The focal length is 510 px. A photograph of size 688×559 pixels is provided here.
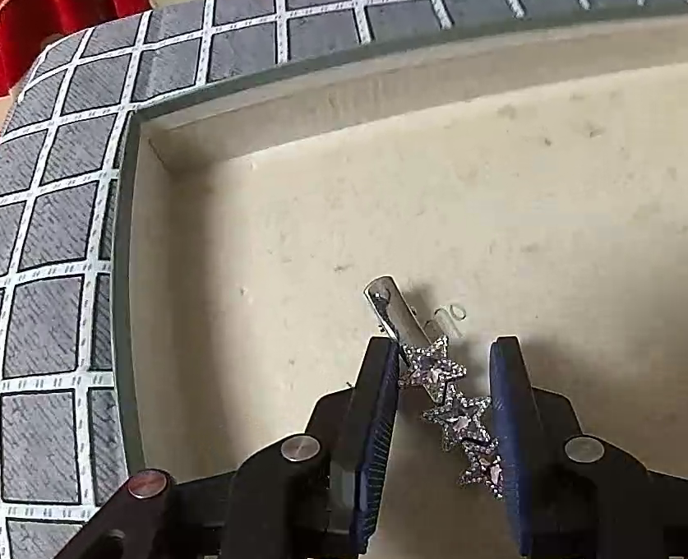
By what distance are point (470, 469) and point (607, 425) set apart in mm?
39

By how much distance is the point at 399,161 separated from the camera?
16.9 cm

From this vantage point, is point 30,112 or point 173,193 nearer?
point 173,193

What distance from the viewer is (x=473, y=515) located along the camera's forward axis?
0.377 feet

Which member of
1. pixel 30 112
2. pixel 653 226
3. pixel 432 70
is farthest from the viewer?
pixel 30 112

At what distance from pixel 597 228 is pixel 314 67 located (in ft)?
0.349

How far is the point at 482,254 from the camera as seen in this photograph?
0.486 feet

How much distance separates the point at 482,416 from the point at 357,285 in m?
0.053

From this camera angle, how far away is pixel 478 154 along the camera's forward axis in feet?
0.545

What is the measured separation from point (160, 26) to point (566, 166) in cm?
21.7

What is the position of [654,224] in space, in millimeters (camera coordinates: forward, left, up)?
(143, -101, 16)

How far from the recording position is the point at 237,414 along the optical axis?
0.447 ft

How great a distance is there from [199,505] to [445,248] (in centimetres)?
10.4

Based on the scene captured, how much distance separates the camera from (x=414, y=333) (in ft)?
0.426

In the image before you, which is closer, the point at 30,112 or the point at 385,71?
the point at 385,71

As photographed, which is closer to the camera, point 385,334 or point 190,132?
point 385,334

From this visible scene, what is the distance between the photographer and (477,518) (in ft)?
0.375

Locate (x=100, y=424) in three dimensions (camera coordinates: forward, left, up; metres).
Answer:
(0.143, 0.078, -0.046)

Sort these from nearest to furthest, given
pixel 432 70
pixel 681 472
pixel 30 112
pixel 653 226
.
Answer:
pixel 681 472 < pixel 653 226 < pixel 432 70 < pixel 30 112

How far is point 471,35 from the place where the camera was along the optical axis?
0.514ft

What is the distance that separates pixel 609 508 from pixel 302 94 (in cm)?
15.0

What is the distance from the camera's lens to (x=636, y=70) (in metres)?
0.176

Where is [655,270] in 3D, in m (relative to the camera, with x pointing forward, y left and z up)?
(0.136, -0.096, 0.001)
